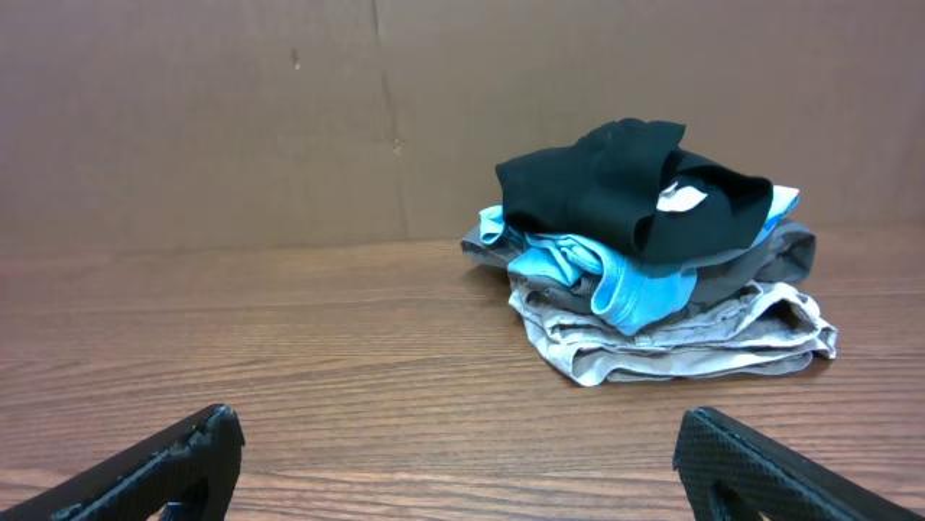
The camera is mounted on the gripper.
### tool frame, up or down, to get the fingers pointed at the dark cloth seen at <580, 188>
It's down in the gripper's frame.

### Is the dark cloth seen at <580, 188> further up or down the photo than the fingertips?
In the photo, the dark cloth seen at <580, 188> appears further up.

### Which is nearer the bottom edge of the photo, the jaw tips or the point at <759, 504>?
The point at <759, 504> is closer to the bottom edge than the jaw tips.

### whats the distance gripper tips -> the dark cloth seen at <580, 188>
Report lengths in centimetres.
31.7cm, roughly.

